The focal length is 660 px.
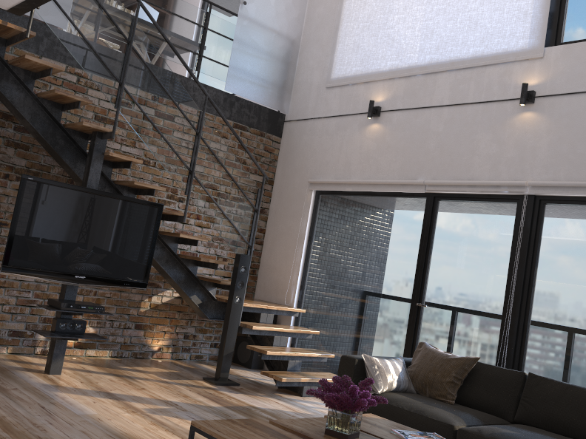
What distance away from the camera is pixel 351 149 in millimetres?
6895

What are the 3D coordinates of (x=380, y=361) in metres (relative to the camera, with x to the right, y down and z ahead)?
(0.64, 1.03, 4.76)

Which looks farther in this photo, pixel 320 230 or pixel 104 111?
pixel 320 230

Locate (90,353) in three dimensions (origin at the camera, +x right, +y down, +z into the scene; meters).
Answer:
(-1.94, 1.29, 6.41)

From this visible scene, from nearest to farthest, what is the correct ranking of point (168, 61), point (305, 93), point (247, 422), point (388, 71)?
point (247, 422) < point (388, 71) < point (305, 93) < point (168, 61)

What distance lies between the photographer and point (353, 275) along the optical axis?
21.8ft

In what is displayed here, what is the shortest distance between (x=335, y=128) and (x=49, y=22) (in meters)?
3.16

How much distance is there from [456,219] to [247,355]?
2.85 m

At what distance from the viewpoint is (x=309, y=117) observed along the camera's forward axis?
7.49 meters

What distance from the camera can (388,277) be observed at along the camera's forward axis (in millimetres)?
6299

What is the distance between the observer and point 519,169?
537 centimetres

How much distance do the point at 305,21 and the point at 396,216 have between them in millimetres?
2935

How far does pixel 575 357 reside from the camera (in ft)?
15.9

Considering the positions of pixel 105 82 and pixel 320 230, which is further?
pixel 320 230

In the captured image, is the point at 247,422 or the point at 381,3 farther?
the point at 381,3

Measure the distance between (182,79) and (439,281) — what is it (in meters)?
3.36

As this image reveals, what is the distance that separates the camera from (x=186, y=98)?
584cm

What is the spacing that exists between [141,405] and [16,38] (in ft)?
9.57

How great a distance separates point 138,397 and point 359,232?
277cm

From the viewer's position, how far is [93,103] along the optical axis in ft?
20.7

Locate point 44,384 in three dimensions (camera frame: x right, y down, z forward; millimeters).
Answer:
(-1840, 1227, 4971)

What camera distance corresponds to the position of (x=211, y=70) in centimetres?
725

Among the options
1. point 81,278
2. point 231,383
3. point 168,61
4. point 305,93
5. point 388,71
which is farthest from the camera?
point 168,61
